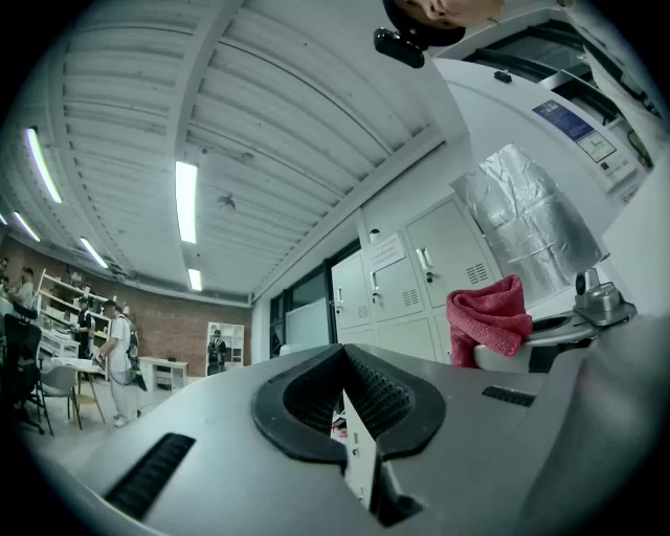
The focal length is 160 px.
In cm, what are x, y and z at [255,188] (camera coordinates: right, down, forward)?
(-94.9, -88.6, 157.0)

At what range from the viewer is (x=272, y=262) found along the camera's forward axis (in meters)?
3.12

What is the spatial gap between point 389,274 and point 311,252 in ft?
6.04

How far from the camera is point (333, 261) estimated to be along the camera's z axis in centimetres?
257.8

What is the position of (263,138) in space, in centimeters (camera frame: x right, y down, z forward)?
(-67.5, -113.8, 109.5)

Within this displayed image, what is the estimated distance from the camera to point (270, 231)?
2.28 metres

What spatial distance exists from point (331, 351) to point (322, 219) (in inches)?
86.41

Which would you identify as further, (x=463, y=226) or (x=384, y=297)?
(x=384, y=297)

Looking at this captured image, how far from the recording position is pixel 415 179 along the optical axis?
50.22 inches

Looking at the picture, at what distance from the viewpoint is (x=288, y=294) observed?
3663 mm

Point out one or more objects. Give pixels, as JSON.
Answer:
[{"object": "cloth", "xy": [488, 317]}]

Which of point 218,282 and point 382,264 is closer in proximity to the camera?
point 382,264

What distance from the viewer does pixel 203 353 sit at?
338.6cm

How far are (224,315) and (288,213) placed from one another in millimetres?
4265

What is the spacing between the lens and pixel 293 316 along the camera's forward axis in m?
3.18

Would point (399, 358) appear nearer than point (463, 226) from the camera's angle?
Yes

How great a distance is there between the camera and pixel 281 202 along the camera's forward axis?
181.2 centimetres

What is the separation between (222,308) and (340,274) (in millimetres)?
5005
